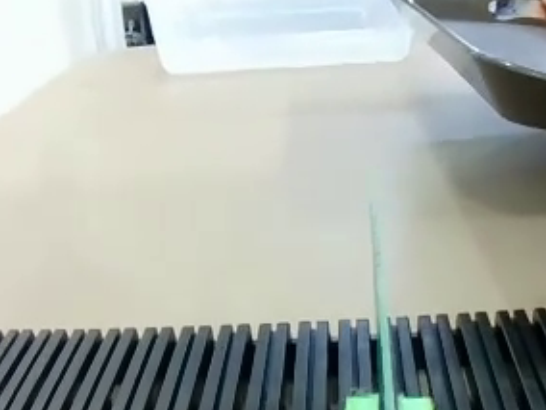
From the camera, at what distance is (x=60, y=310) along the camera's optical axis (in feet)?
1.092

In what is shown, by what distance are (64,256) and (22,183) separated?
0.156m

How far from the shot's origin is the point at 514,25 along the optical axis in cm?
59.3

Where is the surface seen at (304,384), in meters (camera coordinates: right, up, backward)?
(0.010, -0.062, -0.236)

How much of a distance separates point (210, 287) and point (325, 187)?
0.449 feet

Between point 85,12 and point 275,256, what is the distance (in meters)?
1.901

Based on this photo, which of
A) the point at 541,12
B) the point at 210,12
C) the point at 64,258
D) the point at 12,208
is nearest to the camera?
the point at 64,258

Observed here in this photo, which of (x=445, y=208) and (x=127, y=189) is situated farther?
(x=127, y=189)

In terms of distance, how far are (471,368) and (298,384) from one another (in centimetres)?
6.2

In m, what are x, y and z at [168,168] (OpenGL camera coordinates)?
(-0.078, 0.027, -0.513)

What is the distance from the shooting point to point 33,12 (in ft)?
6.120

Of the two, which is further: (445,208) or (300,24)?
(300,24)

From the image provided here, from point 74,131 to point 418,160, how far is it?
0.333 m

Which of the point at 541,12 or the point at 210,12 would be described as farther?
the point at 210,12

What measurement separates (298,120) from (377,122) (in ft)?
0.227

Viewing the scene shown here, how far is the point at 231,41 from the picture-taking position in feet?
2.555

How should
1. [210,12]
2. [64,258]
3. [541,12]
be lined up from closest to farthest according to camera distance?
[64,258]
[541,12]
[210,12]

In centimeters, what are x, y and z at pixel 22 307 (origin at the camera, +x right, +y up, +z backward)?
(-13.0, -5.0, -34.0)

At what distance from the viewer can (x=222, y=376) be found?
24.7 centimetres

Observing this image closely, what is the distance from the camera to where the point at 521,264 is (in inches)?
13.22

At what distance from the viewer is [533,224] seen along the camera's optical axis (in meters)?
0.375

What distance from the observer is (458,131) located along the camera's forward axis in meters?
0.540

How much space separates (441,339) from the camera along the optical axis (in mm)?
255
